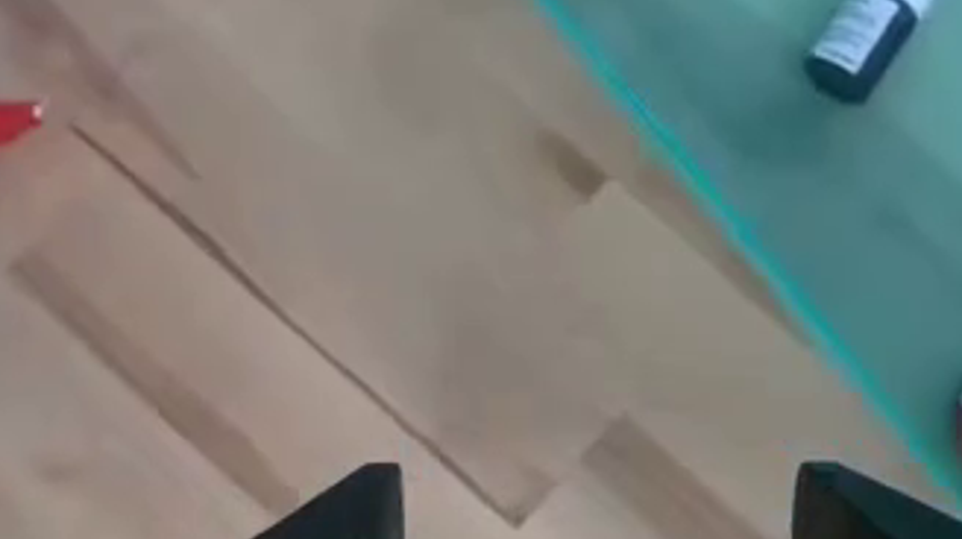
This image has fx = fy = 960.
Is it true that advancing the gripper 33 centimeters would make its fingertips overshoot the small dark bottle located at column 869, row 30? Yes.
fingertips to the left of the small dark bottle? Yes.
